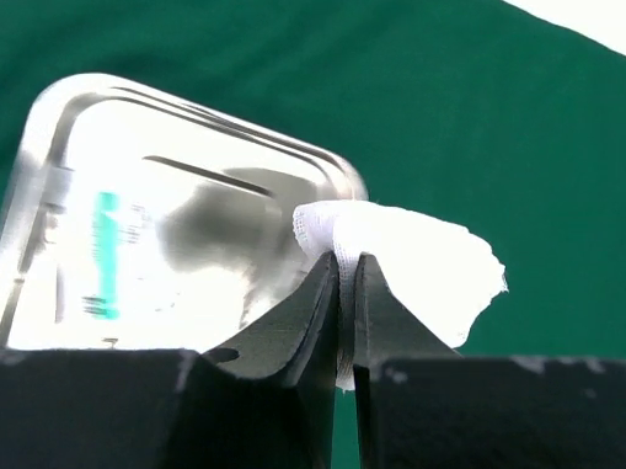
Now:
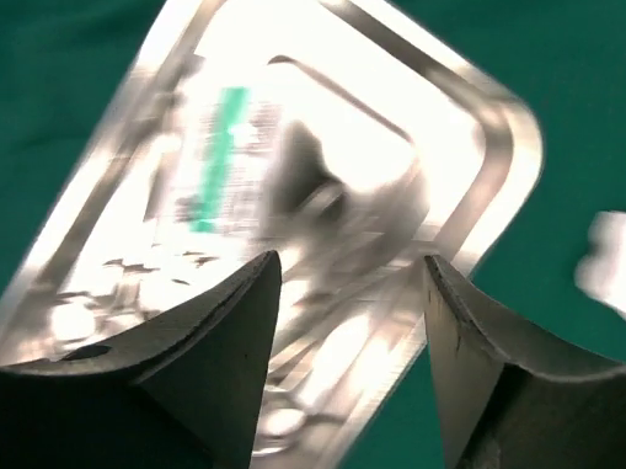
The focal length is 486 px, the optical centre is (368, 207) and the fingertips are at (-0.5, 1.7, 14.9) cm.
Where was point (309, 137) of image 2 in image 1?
[188, 214]
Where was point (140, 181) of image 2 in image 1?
[44, 290]
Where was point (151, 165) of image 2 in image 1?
[51, 274]
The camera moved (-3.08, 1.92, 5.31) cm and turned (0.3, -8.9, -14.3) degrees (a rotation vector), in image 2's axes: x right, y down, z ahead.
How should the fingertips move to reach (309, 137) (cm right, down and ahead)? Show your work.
Same point in image 1: (188, 214)
Lens distortion: small
Without the rotation = (188, 214) rotated by (-0.3, 8.9, 14.3) degrees = (272, 183)
Parallax in y = 183 - 137 = 46 px
Pixels from centre = 183 - 207 = -24 px
Depth = (focal length * move down - pixels from centre * move ahead) / parallax = (486 * 1.92 - (-24) * 5.31) / 46 = (933.12 - (-127.44)) / 46 = 1060.56 / 46 = 23.1 cm
Right of the camera = (x - centre x) * depth / focal length = (309 - 368) * 23.1 / 486 = -2.8 cm
Down from the camera = (y - centre y) * depth / focal length = (137 - 207) * 23.1 / 486 = -3.3 cm
Offset = (right, down, depth) - fingertips = (-2.8, -3.3, 23.1) - (-0.5, 1.7, 14.9) = (-2.3, -5.0, 8.2) cm
Would the fingertips close on that exact spot? no
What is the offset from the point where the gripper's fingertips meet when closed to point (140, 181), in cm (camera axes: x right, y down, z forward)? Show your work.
Same point in image 1: (44, 290)
Lens distortion: small
Without the rotation = (44, 290) rotated by (-0.3, 8.9, 14.3) degrees = (133, 219)
Parallax in y = 219 - 181 = 38 px
Pixels from centre = 219 - 207 = 12 px
Depth = (focal length * move down - pixels from centre * move ahead) / parallax = (486 * 1.92 - 12 * 5.31) / 38 = (933.12 - 63.72) / 38 = 869.4 / 38 = 22.9 cm
Right of the camera = (x - centre x) * depth / focal length = (140 - 368) * 22.9 / 486 = -10.7 cm
Down from the camera = (y - centre y) * depth / focal length = (181 - 207) * 22.9 / 486 = -1.2 cm
Offset = (right, down, depth) - fingertips = (-10.7, -1.2, 22.9) - (-0.5, 1.7, 14.9) = (-10.2, -2.9, 8.0) cm
Would the fingertips close on that exact spot? no
